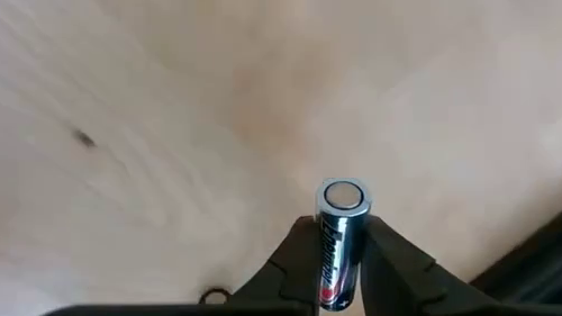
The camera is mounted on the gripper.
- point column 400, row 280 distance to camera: 6.7 centimeters
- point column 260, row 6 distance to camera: 10.7 centimeters
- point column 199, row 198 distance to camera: 13.2 centimeters
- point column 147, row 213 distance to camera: 13.0 centimeters
